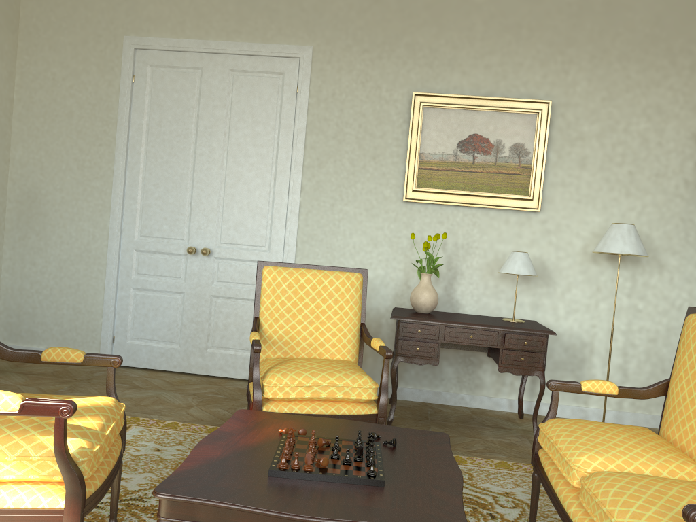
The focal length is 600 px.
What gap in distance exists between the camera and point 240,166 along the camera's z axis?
505 centimetres

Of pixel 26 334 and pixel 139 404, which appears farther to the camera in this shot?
pixel 26 334

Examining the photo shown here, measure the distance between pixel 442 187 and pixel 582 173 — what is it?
3.59 ft

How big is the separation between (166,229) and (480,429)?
3008 mm

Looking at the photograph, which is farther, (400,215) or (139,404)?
(400,215)

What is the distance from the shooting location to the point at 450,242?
4876mm

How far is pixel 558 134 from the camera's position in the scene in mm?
4775

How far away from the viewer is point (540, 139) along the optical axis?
475cm

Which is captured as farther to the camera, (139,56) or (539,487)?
(139,56)

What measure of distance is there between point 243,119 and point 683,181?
3544 millimetres

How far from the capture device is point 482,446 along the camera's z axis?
391 cm

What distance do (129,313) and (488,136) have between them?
11.0ft

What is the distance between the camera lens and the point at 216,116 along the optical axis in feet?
16.6

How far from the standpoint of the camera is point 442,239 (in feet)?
16.0

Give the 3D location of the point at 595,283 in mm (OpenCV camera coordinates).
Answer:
(1956, 175, 4772)

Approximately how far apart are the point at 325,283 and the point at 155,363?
7.68 feet

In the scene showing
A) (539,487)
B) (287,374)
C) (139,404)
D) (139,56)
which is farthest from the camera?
(139,56)

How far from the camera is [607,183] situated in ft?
15.6

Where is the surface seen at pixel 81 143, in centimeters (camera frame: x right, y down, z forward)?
(-229, -101, 517)

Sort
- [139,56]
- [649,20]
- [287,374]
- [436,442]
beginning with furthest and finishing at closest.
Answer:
1. [139,56]
2. [649,20]
3. [287,374]
4. [436,442]

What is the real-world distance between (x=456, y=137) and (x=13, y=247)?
154 inches

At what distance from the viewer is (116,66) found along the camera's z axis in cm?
512

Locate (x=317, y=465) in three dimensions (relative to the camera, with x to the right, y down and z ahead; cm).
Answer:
(-10, 66, 193)
